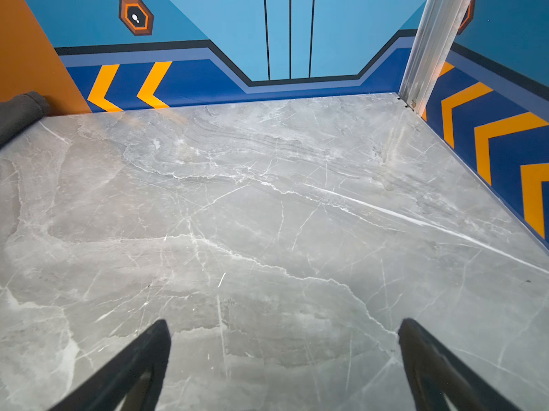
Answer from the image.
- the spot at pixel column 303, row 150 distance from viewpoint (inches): 11.7
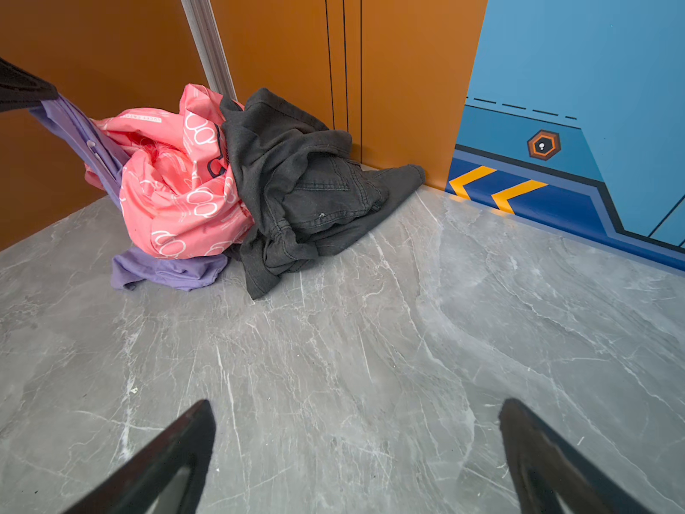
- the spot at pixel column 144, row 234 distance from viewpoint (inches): 12.6
